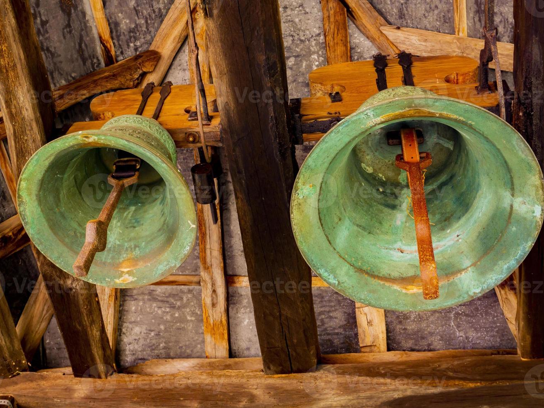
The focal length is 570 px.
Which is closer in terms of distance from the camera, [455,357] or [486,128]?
[486,128]

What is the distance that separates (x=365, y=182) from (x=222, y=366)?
1998 millimetres

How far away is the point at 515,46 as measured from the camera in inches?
85.8

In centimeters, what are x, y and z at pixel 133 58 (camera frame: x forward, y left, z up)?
(337, 82, 87)

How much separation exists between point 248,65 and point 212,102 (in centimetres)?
34

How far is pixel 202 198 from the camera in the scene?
86.4 inches

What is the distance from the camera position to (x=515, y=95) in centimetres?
218

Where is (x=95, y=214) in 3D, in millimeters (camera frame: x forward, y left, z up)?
(2152, 667, -40)

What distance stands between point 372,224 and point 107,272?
3.12ft

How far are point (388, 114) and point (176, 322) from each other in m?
2.72

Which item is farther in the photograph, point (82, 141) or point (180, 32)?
point (180, 32)

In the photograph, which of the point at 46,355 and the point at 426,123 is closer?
the point at 426,123

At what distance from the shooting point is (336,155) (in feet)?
5.59

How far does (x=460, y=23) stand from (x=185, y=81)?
162cm

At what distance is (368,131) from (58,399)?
2302 millimetres

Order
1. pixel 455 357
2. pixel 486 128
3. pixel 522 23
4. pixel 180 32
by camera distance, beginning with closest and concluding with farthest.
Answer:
pixel 486 128
pixel 522 23
pixel 455 357
pixel 180 32

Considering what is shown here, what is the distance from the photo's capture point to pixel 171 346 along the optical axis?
380 cm

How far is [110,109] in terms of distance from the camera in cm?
257

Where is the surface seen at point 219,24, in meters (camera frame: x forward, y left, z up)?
(2.03, 0.19, 0.64)

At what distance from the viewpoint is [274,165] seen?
2.22 m

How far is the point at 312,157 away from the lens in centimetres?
158

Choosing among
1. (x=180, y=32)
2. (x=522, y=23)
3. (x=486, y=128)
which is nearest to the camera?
(x=486, y=128)

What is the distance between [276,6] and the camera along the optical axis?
2.03 m
